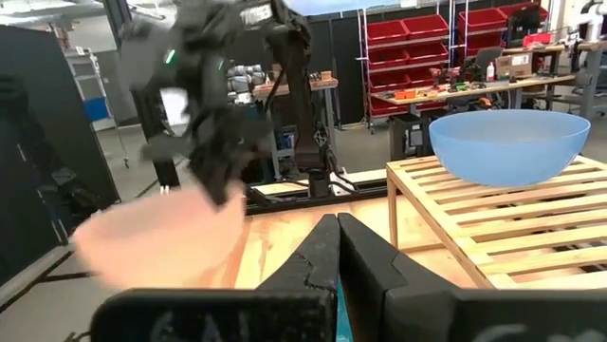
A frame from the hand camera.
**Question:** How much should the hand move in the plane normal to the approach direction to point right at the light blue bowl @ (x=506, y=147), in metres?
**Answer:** The in-plane displacement from the gripper axis to the light blue bowl @ (x=506, y=147) amounts to 0.200 metres right and 0.031 metres down.

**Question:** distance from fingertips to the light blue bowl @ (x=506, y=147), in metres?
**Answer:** The light blue bowl @ (x=506, y=147) is 0.293 metres away.

